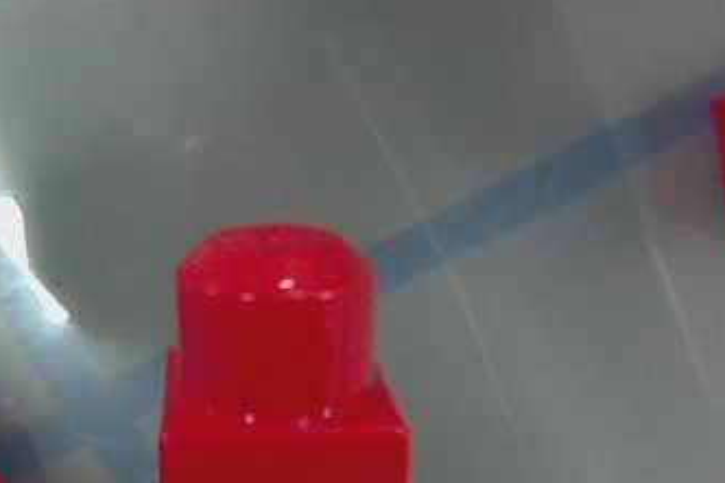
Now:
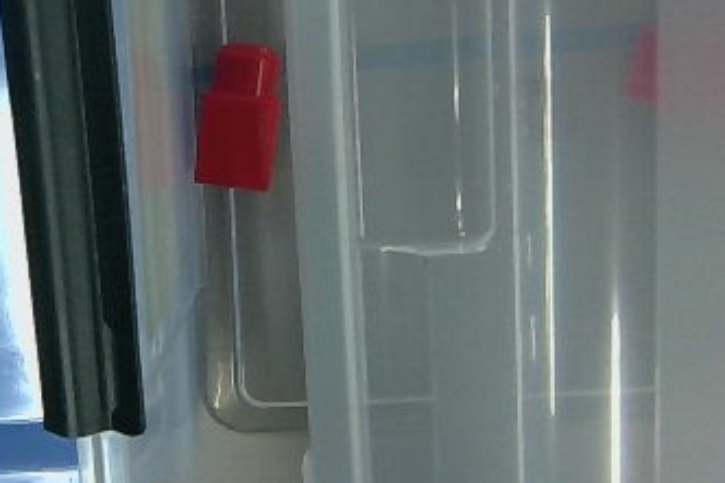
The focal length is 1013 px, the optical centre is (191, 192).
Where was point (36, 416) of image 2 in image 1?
out of view
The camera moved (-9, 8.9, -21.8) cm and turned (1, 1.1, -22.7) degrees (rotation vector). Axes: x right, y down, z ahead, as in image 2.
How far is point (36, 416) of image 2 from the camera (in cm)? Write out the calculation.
In image 1: out of view, so can't triangulate
Depth by eye ≈ 44.2 cm
